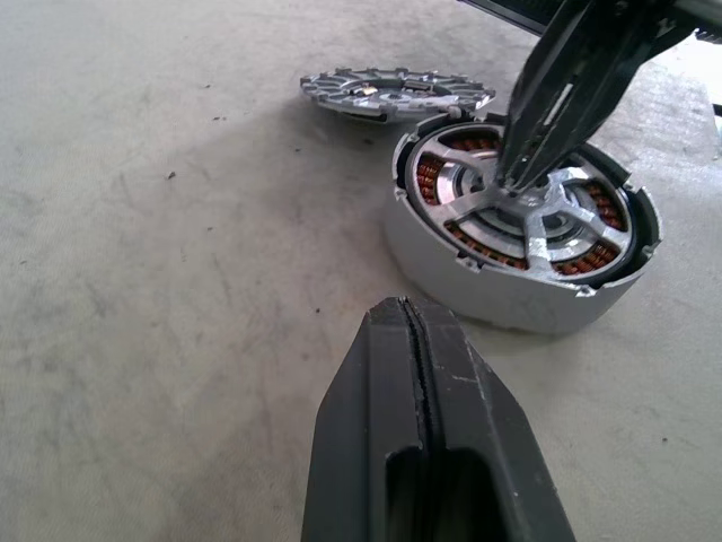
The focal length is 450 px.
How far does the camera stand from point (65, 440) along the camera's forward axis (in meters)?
0.101

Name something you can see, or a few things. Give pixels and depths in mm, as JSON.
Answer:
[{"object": "spoked rotor", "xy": [395, 92], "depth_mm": 203}, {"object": "motor housing", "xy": [519, 232], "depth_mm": 143}]

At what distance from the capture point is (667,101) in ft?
0.827

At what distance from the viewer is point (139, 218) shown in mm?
149

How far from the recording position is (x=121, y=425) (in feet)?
0.342

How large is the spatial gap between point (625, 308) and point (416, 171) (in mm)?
84

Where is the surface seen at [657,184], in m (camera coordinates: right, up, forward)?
(0.136, 0.039, 0.195)

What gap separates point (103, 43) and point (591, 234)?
24.9cm

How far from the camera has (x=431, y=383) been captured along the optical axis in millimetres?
65

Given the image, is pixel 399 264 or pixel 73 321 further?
pixel 399 264

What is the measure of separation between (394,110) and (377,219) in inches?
1.93

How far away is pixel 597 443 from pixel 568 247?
0.059 meters

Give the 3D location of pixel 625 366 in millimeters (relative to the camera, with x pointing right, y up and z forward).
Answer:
(81, -29, 130)

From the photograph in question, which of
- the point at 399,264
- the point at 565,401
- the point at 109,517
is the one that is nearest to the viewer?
the point at 109,517

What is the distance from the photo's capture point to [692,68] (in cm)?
28.7

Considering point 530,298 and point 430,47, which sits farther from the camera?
point 430,47

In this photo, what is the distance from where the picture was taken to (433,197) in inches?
5.89

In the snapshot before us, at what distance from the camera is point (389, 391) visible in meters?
0.064
